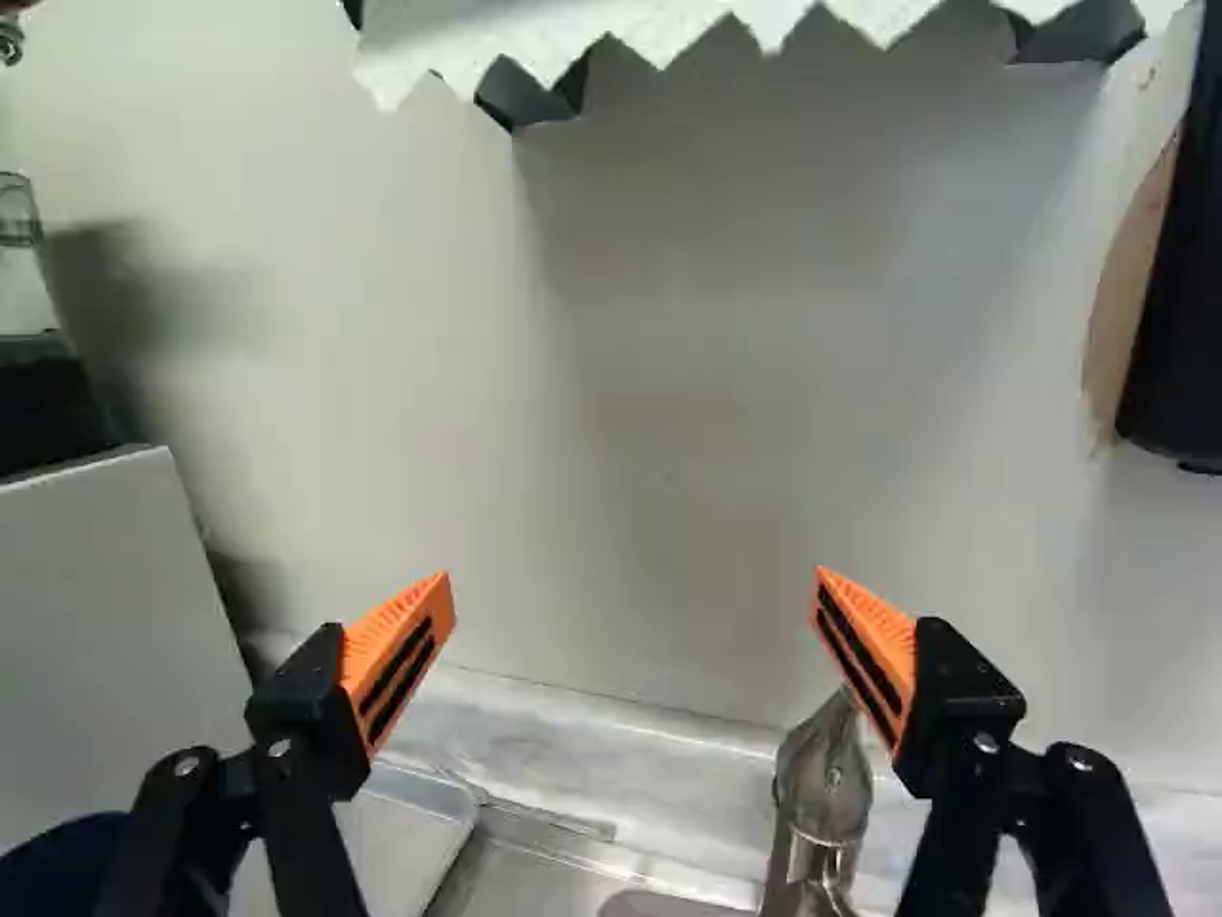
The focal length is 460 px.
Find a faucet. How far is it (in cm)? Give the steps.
Pixel: (821, 784)
Opposite edges: (773, 799), (868, 809)
Apparent size = √((868 - 773)² + (809 - 799)²) = 96 px
Real size ≈ 4.5 cm
Distance = focal length · real size / apparent size = 460 · 4.5 / 96 = 21.6 cm
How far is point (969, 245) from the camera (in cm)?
23.7
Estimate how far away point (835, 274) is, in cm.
25.7
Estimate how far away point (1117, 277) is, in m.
0.22
